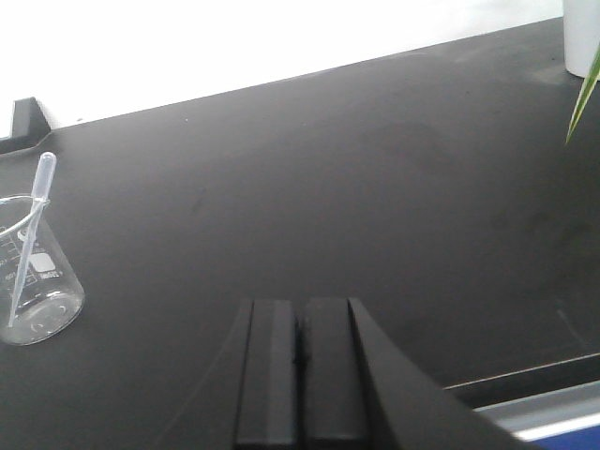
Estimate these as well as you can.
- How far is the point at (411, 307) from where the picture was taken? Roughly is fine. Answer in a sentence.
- Seen from the camera, the point at (411, 307) lies at a depth of 318 millimeters.
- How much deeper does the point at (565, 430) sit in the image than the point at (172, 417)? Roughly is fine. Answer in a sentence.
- Taking the point at (172, 417) as the reference, the point at (565, 430) is farther away by 44 millimeters.
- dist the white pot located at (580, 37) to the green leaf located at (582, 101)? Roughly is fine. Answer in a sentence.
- A straight line from the white pot located at (580, 37) to the green leaf located at (582, 101) would be 220 millimeters long.
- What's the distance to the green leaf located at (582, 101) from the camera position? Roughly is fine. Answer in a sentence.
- The distance between the camera and the green leaf located at (582, 101) comes out to 426 millimeters.
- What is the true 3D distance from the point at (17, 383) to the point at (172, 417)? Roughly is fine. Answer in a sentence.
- Between the point at (17, 383) and the point at (172, 417), the distance is 132 millimeters.
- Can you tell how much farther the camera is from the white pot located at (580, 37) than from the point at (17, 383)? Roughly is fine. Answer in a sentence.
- The distance from the camera to the white pot located at (580, 37) exceeds that to the point at (17, 383) by 258 millimeters.
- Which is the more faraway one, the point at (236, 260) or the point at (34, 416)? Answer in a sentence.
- Of the point at (236, 260) and the point at (34, 416), the camera is farther from the point at (236, 260).
